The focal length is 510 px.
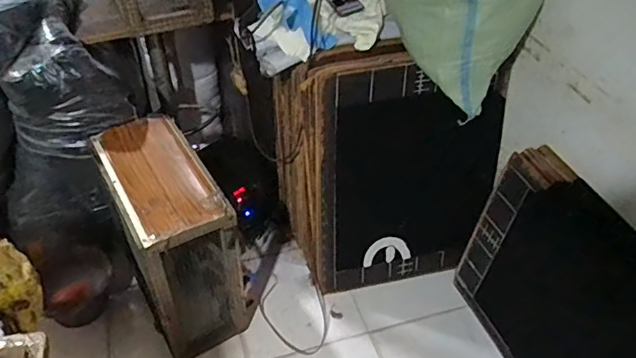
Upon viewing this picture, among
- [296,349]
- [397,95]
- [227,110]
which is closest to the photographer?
[397,95]

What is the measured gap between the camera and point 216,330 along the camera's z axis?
1537mm

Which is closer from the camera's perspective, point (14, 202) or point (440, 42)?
point (440, 42)

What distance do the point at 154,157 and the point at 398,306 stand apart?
0.96 metres

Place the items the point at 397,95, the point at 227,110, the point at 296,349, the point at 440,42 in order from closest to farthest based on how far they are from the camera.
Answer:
the point at 440,42, the point at 397,95, the point at 296,349, the point at 227,110

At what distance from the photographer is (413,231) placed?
1.70 m

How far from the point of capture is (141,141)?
143.9 cm

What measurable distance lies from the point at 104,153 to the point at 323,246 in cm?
72.8

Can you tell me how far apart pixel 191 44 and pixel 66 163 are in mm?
806

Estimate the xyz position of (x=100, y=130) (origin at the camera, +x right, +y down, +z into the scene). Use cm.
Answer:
(-63.4, -14.1, 147.6)

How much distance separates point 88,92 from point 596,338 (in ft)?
4.80

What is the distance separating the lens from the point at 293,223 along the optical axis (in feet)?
6.15

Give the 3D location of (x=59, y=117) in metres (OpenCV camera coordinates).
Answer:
(-0.730, -0.174, 1.427)

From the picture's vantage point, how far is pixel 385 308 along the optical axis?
5.779ft

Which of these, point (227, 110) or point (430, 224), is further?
point (227, 110)

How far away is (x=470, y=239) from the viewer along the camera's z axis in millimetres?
1700

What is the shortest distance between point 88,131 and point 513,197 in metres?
1.24

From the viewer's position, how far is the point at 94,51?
1503mm

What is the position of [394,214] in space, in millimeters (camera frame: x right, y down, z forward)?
(247, 115, 1664)

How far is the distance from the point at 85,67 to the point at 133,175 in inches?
13.20

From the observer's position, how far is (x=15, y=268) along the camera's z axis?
2.917 ft

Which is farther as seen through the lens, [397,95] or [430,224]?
[430,224]

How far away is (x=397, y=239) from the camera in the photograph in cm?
172.3
